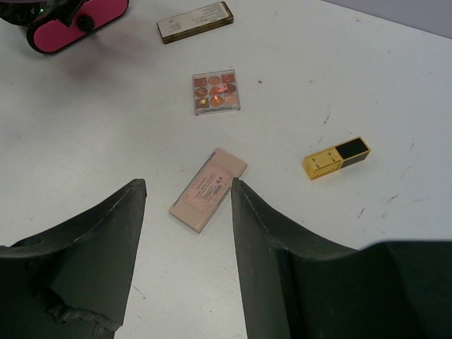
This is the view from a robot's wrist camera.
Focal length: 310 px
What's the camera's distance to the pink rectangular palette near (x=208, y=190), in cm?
37.8 cm
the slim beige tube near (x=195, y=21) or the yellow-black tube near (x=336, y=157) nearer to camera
The yellow-black tube
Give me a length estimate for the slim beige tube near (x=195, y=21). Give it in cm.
12.6 cm
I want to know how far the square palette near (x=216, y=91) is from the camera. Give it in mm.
460 mm
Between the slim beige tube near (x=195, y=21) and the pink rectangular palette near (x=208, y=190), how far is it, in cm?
31.8 cm
